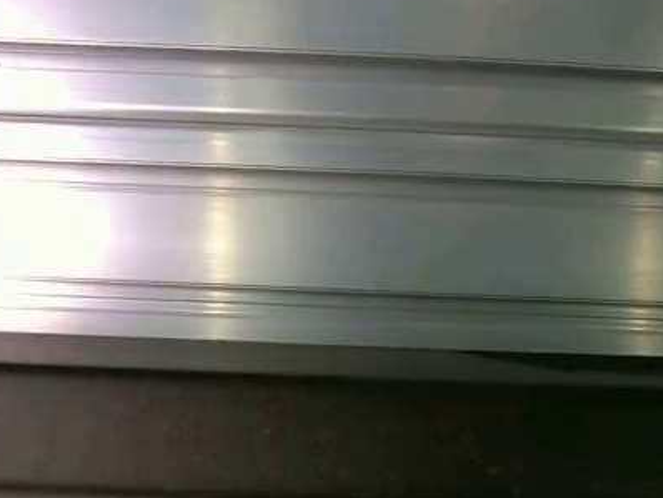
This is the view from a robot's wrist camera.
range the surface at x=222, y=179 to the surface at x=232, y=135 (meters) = 0.015
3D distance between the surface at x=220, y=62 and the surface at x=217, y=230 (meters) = 0.055
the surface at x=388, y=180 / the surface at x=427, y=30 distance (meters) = 0.051
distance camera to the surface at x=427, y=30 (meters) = 0.220
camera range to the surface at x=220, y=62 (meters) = 0.226
